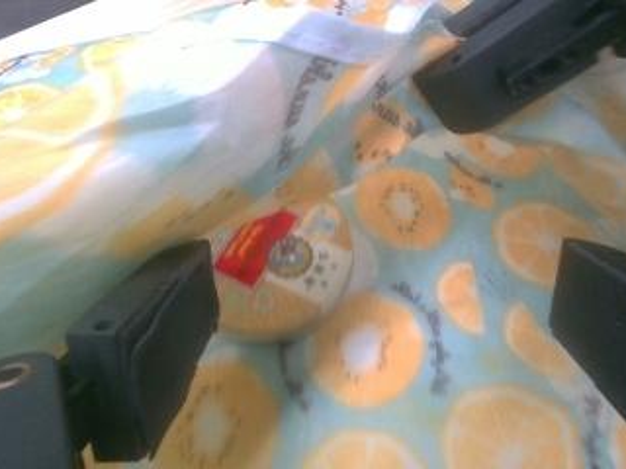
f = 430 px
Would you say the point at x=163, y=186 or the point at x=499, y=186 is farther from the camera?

The point at x=499, y=186.

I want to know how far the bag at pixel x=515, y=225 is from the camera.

7.6 inches.

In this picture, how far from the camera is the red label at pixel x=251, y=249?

7.1 inches.

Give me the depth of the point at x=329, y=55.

3.3 inches.

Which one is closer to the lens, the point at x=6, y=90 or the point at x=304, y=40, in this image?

The point at x=304, y=40.

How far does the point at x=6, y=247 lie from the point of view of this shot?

3.0 inches.

